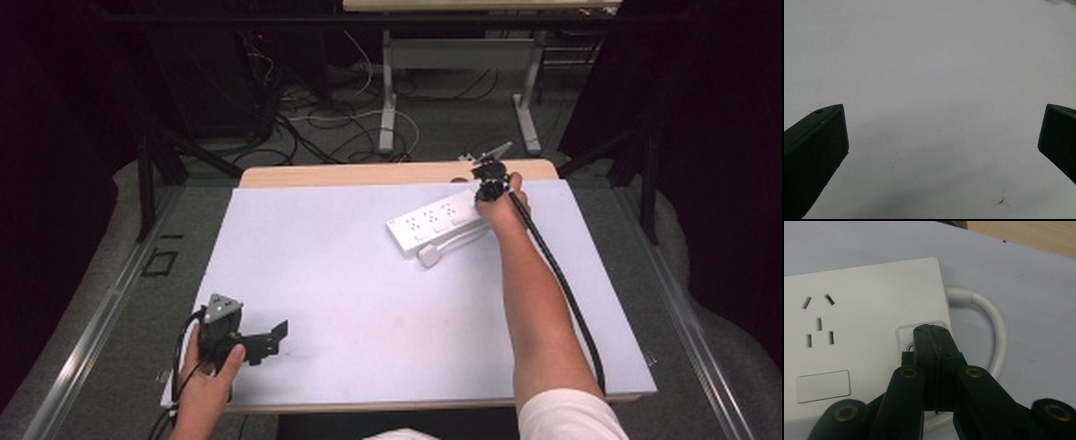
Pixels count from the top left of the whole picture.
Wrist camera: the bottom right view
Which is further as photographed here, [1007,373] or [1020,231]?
[1020,231]

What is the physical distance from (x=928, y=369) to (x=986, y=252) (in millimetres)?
116

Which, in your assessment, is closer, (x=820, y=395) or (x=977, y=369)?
(x=977, y=369)

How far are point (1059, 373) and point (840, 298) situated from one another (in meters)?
0.150

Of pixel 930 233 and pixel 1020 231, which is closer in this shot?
pixel 930 233

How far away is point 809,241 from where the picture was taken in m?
0.146

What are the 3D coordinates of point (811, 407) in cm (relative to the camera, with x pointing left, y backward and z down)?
(6.3, -10.0, 4.1)

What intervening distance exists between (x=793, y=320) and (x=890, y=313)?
57 mm

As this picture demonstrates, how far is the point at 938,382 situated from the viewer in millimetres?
79

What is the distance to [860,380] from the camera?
0.105m

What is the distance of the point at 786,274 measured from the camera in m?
0.139

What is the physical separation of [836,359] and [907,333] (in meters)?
0.042

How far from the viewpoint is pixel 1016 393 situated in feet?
0.443

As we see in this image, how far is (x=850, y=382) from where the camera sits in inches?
4.13

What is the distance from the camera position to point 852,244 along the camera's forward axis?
0.149m

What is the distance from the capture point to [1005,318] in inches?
5.72

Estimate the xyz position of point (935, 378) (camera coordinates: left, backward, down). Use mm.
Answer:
(-2, -79, 19)
